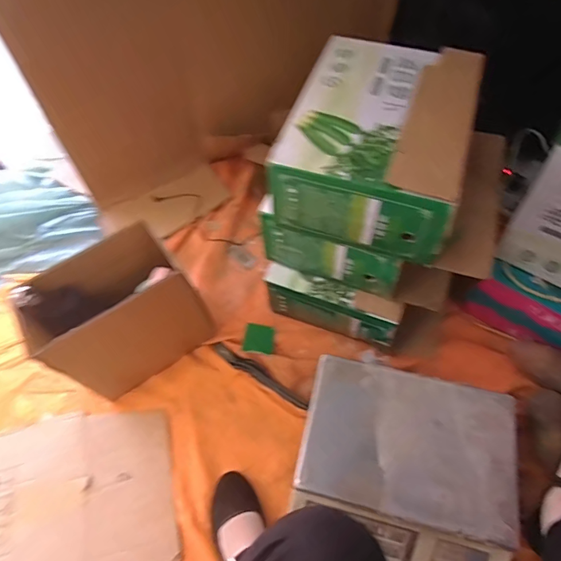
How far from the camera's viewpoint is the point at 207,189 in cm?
115.5

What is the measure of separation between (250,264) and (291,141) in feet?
1.49

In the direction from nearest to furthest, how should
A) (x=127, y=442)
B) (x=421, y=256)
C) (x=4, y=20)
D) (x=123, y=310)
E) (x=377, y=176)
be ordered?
(x=377, y=176), (x=421, y=256), (x=123, y=310), (x=127, y=442), (x=4, y=20)

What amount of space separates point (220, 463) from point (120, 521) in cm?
19.7

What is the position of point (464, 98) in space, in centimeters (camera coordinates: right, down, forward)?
(27.7, -27.5, 62.9)

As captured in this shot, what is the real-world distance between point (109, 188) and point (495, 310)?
969 millimetres

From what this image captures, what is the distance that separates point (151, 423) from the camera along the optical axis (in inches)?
31.78

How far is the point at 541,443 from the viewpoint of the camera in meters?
0.72

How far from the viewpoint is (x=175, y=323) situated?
2.655 ft

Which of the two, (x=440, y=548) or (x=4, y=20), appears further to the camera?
(x=4, y=20)

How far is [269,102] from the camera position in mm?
1027

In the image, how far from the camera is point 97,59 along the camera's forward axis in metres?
1.04

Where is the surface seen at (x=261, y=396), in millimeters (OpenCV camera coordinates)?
(-38, 229, 824)

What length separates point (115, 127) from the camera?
1.09 metres

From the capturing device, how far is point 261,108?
40.99 inches

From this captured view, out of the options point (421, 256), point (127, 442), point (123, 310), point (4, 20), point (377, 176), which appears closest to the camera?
point (377, 176)

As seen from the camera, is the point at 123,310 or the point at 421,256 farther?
the point at 123,310

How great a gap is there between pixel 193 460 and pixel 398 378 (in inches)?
15.89

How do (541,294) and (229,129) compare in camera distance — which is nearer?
(541,294)

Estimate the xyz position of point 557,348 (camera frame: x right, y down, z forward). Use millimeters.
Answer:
(538, 132, 809)

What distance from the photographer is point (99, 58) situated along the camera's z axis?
40.76 inches

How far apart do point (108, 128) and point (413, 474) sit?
1.06 metres

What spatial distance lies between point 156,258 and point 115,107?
571mm
